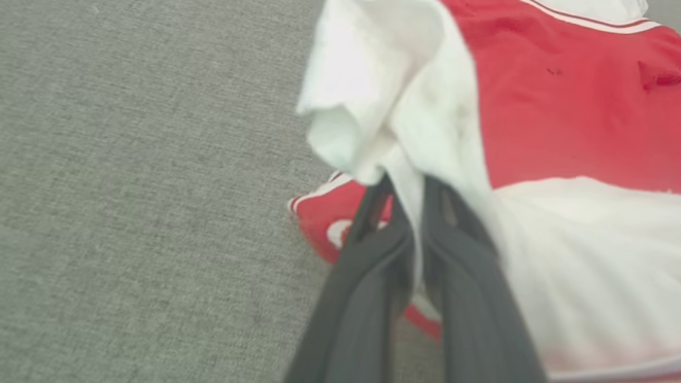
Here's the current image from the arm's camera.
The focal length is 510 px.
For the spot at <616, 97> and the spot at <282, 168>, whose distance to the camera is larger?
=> the spot at <616, 97>
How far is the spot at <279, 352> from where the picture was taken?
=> 19.0 centimeters
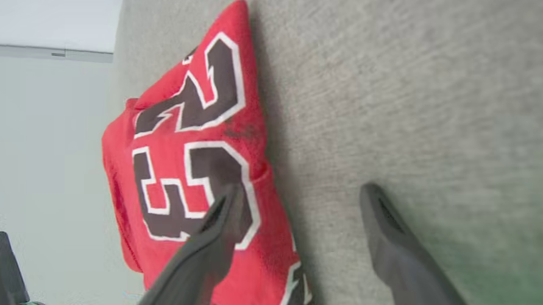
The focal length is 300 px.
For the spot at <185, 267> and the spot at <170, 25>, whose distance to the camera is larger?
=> the spot at <170, 25>
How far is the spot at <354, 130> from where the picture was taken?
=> 9.3 centimeters
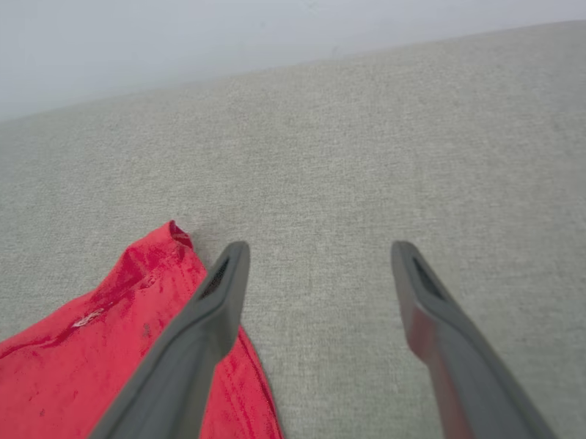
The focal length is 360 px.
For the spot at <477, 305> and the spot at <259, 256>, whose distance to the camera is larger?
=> the spot at <259, 256>
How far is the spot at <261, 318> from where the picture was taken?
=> 19.1 centimeters
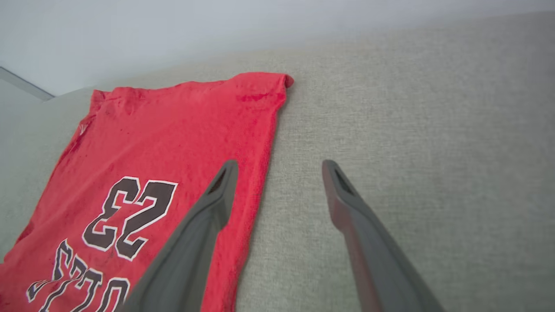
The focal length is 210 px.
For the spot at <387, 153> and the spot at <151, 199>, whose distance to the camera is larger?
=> the spot at <151, 199>
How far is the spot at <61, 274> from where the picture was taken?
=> 21.8 centimeters
